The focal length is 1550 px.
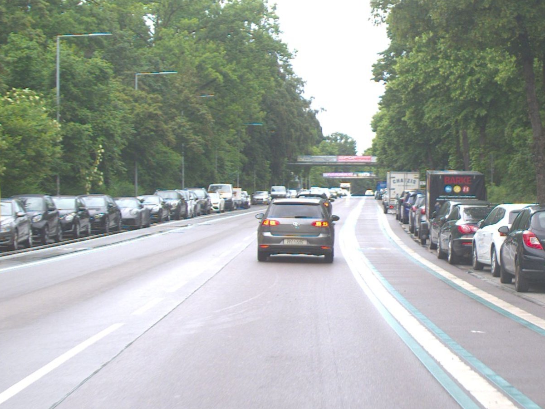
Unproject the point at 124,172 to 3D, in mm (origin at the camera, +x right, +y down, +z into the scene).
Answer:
(-7604, -1642, 79848)

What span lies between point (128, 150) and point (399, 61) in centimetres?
1437

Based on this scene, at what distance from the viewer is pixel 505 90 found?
68050 millimetres

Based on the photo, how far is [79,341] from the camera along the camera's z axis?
1628cm

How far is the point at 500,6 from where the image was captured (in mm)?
40844

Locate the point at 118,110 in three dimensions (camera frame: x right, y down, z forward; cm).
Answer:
(-696, -421, 7053)

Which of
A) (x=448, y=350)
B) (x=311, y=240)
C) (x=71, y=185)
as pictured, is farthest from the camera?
(x=71, y=185)

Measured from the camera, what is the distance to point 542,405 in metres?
11.6

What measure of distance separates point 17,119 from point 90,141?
307 inches

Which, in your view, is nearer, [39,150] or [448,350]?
[448,350]

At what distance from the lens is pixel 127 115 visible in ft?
232

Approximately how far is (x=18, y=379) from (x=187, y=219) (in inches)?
2405

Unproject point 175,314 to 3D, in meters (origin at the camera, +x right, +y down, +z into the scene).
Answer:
(-1.24, 1.39, 19.82)

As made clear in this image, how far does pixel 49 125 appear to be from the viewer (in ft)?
197

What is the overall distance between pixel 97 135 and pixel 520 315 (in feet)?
157

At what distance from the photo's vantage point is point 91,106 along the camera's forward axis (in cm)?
6959

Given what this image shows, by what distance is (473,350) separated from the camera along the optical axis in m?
15.7

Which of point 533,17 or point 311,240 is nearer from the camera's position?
point 311,240

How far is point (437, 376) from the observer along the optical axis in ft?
43.8

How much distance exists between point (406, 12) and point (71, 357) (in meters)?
30.9

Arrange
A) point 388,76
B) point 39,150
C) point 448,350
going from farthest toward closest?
point 388,76 → point 39,150 → point 448,350

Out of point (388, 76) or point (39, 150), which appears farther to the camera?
point (388, 76)

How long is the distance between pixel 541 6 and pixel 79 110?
31.2 metres
